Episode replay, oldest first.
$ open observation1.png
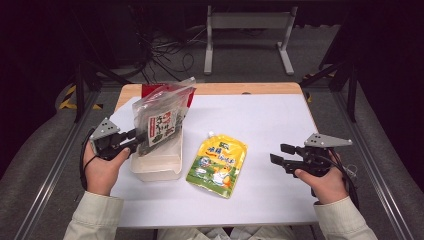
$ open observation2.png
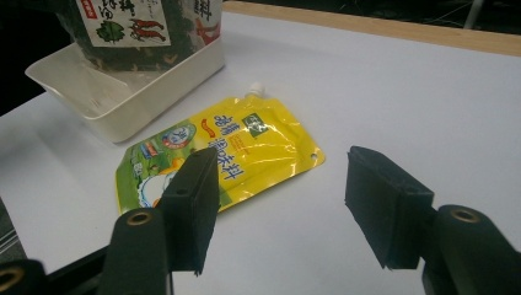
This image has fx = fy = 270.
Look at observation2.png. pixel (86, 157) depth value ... 342 millimeters.
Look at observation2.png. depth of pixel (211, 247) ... 228 millimeters.
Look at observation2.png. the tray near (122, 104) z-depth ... 313 millimeters.
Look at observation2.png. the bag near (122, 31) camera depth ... 335 millimeters.
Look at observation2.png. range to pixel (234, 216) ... 243 millimeters.
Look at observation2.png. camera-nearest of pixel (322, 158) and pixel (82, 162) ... Pixel (322, 158).
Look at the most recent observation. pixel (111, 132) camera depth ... 323 millimeters.
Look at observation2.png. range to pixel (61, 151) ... 359 millimeters.
